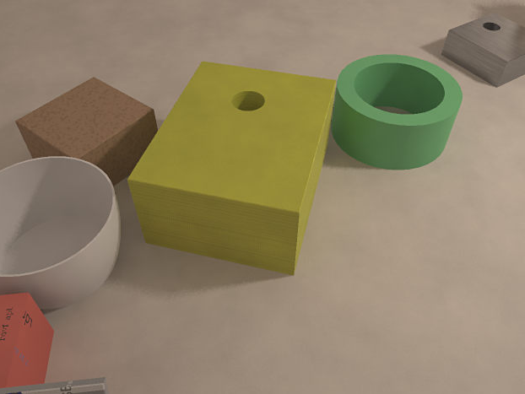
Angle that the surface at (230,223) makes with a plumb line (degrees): 0
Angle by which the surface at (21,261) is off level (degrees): 0
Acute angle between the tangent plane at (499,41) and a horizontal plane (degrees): 0
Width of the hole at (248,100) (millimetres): 26
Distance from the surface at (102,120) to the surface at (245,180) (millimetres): 148
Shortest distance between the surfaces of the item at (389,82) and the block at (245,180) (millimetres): 8
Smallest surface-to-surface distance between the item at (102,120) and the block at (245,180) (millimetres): 27
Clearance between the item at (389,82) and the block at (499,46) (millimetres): 87
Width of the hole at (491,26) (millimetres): 18
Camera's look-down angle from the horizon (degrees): 47
